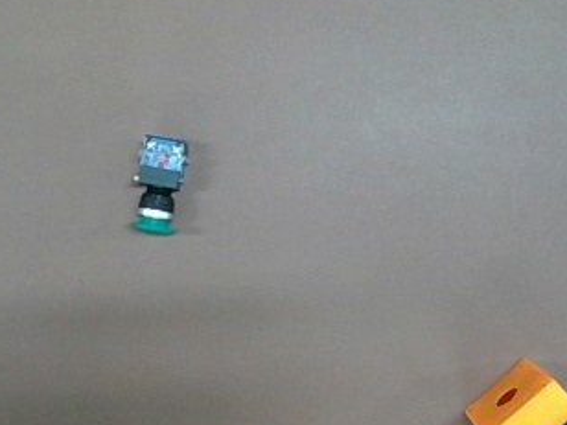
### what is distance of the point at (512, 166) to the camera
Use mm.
608 mm.

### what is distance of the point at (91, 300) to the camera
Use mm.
622 mm.

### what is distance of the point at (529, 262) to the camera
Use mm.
610 mm.

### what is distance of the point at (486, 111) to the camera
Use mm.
607 mm.

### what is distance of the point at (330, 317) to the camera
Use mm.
617 mm.

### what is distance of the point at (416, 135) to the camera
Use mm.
609 mm.

